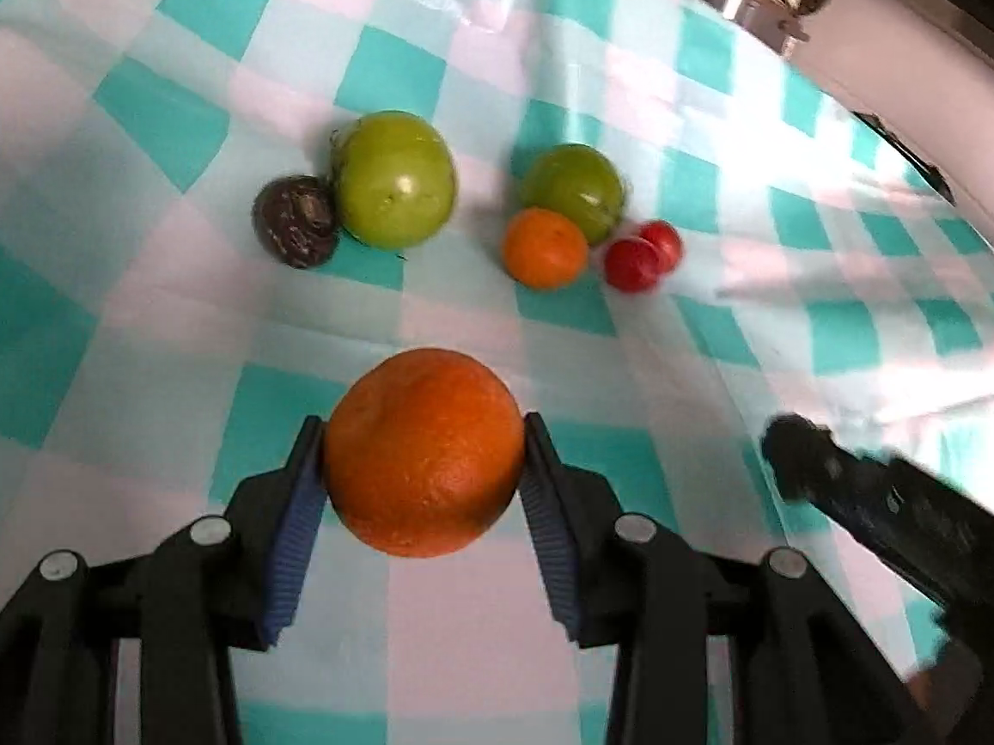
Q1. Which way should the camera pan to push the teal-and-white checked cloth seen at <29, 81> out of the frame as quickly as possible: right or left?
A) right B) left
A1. A)

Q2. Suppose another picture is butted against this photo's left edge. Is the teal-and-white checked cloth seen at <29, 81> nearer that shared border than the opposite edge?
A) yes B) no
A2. A)

